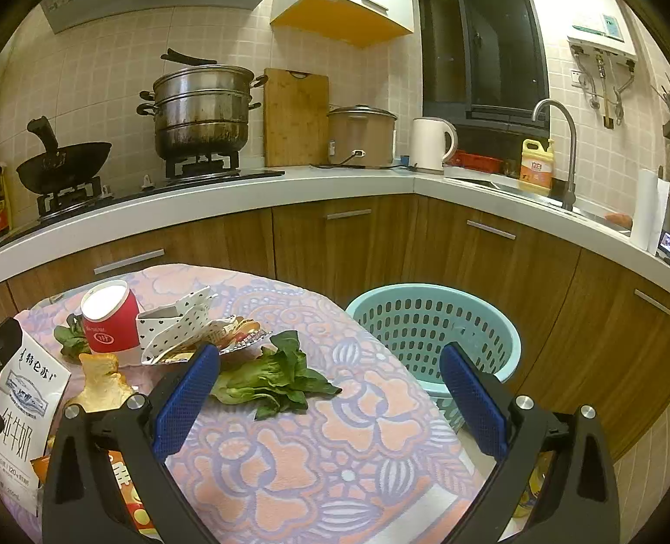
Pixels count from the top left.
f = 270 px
distance from camera to the floral cloth at (316, 459)	0.140 m
point (182, 467) to the white counter at (333, 182) dist	0.563 m
straight-line distance the light-blue laundry-style basket at (433, 333) to the red cup at (110, 323)	0.501 m
deeper of the red cup at (110, 323) and the light-blue laundry-style basket at (433, 333)	The light-blue laundry-style basket
the white counter at (333, 182) observed depth	0.566 m
distance from camera to point (182, 467)	0.116 m
closest to lens, point (429, 465) or point (419, 139)	Point (429, 465)
distance from point (207, 475) to the floral cloth at (316, 459)	0.072 m
